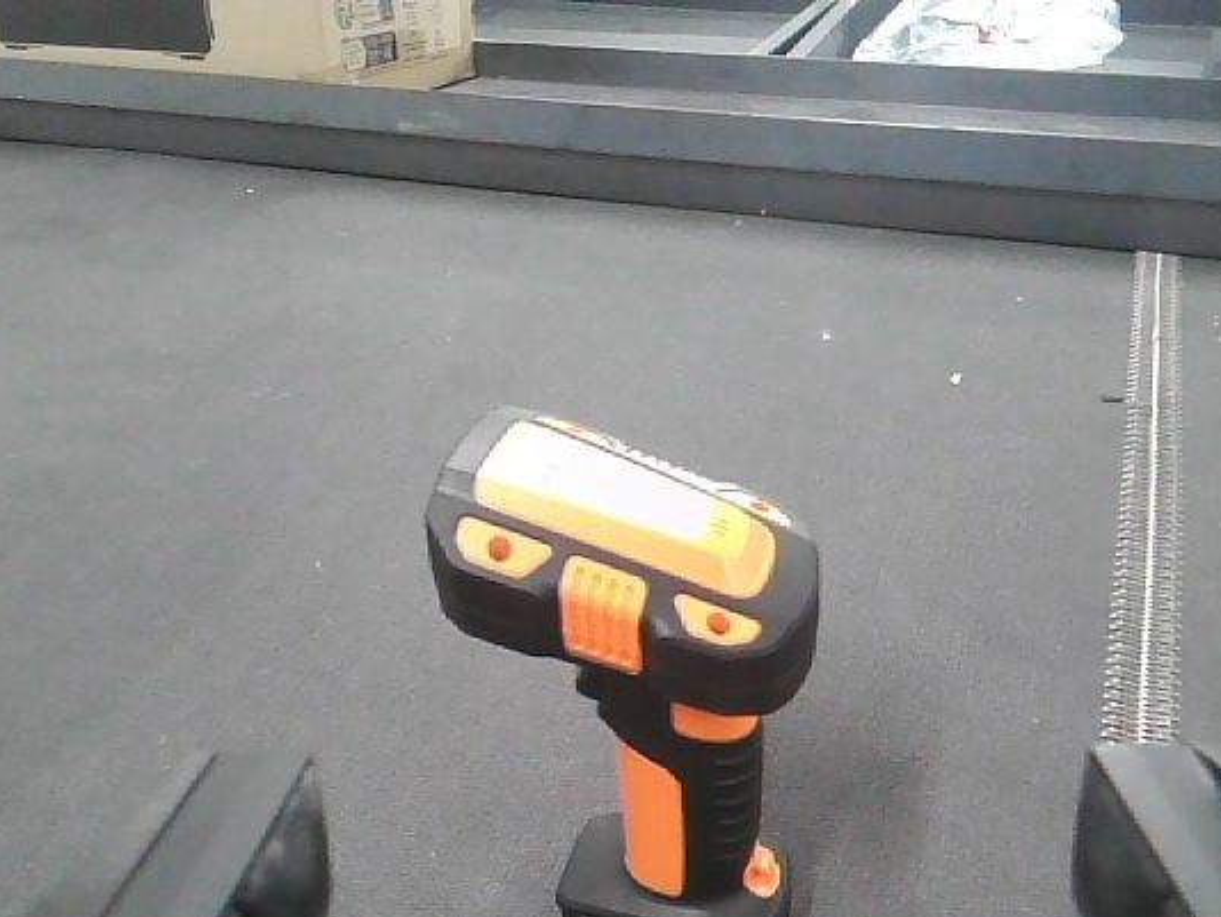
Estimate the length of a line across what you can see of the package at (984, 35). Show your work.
Physical size ≈ 32.6 cm
Opposite edges: (870, 35), (1121, 35)
Size in the image = 1121 - 870 = 251 px
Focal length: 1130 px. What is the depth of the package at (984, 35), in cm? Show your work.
Distance = focal length * physical size / size in the image = 1130 * 32.6 / 251 = 146.8 cm
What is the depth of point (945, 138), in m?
0.824
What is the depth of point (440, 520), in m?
0.290
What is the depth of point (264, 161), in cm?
103.7
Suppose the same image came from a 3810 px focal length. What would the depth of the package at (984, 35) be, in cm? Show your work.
Distance = focal length * physical size / size in the image = 3810 * 32.6 / 251 = 494.8 cm
